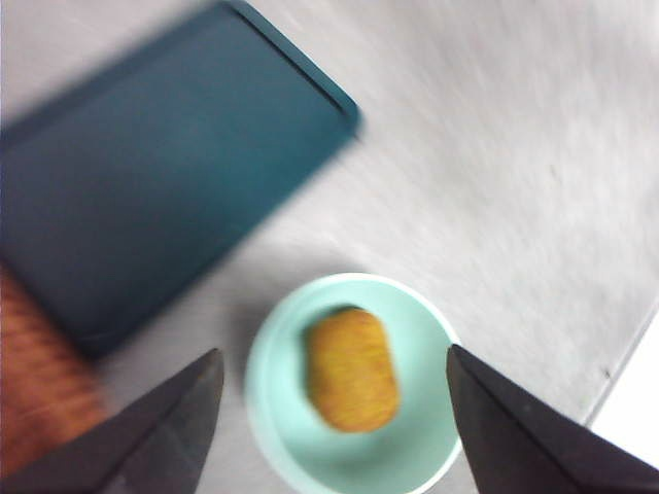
Now find how far the spot at (48, 145) is from the bowl at (413, 454). -> 30.4 cm
In this picture, how far from the camera is the bowl at (413, 454)? -> 27.2 cm
camera to the spot at (48, 145) distance pls -> 31.3 cm
From this vantage point, how far off is the spot at (483, 72)? -> 41.7 cm
